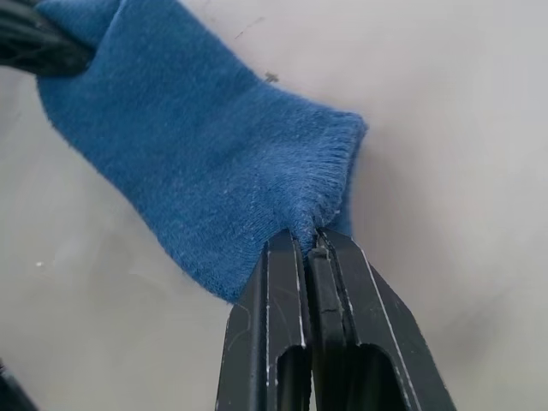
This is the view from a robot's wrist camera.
### From where this photo was taken, how far away is the ribbed cuff?
9.9 cm

